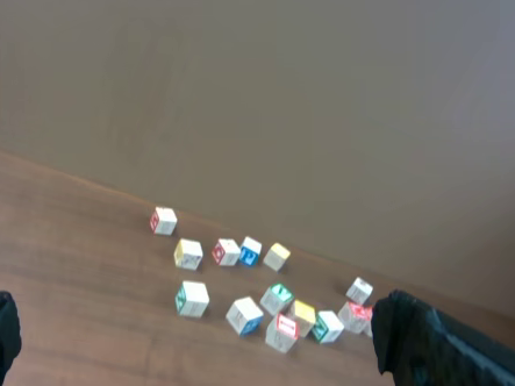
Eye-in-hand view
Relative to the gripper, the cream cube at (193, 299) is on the left.
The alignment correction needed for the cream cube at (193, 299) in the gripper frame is 1.1 cm left and 25.8 cm down.
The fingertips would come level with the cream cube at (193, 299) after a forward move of 27.1 cm.
